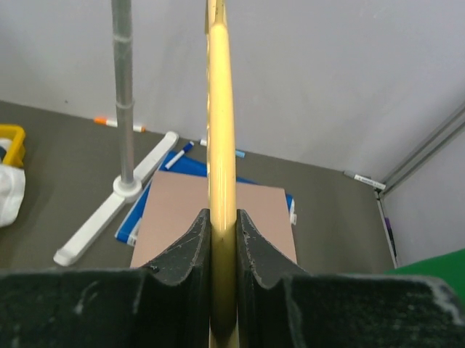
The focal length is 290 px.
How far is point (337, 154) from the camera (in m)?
0.73
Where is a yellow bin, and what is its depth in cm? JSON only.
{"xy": [11, 132], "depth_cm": 56.8}
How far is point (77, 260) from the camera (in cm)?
50.5
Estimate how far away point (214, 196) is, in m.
0.12
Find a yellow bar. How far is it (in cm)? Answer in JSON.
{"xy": [220, 112], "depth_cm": 13.3}
